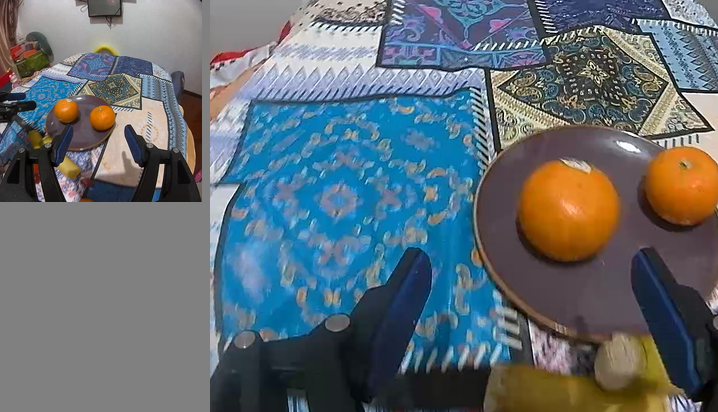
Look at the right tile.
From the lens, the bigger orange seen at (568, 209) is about 207 mm away.
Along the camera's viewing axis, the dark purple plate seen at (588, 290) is 222 mm out.
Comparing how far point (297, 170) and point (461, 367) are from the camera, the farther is point (297, 170).
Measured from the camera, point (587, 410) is 161 mm away.
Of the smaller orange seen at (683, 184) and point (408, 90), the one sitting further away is point (408, 90).
